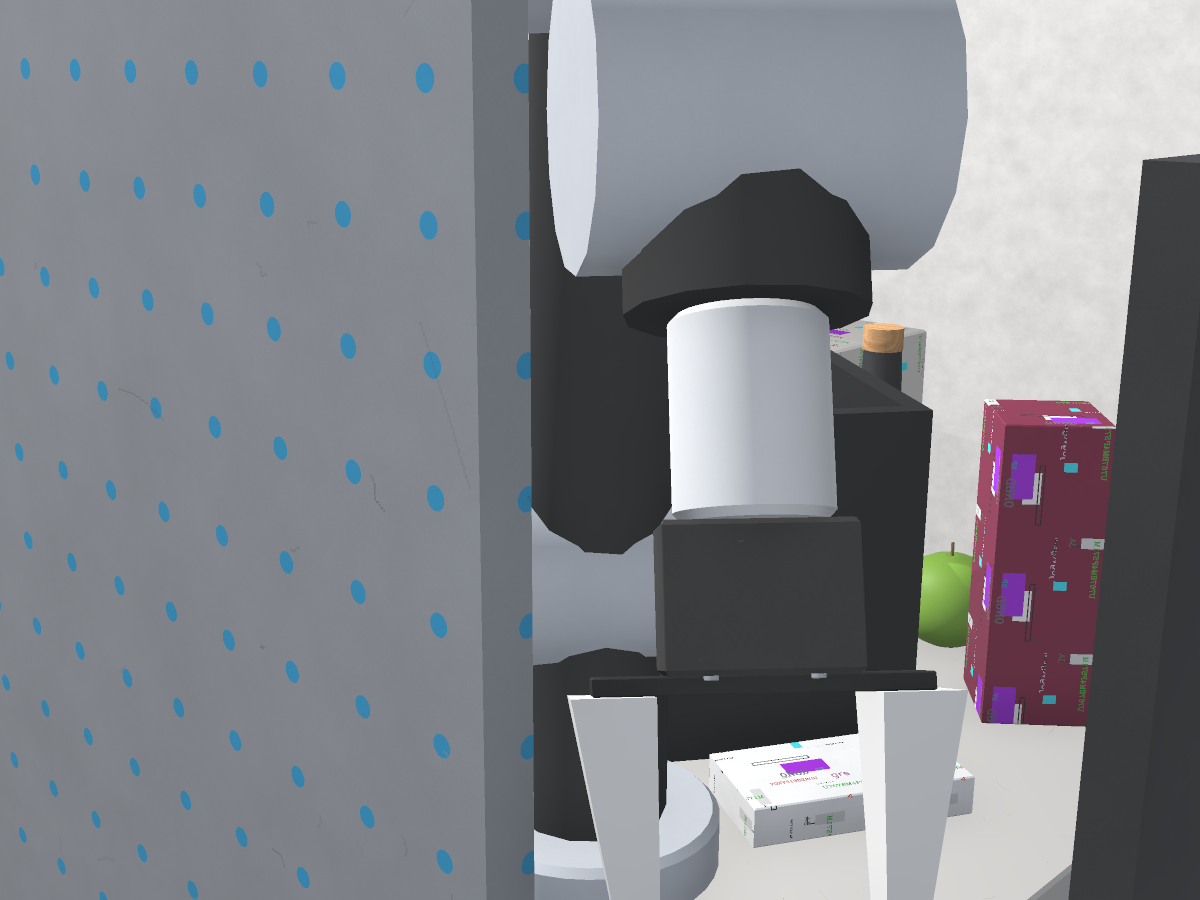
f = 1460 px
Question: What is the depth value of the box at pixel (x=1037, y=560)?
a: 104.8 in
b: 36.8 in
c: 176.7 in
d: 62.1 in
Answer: b

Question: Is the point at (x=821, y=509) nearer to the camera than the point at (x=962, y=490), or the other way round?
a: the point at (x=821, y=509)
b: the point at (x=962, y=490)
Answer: a

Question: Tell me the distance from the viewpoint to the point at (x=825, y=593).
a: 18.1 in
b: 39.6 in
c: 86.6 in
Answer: a

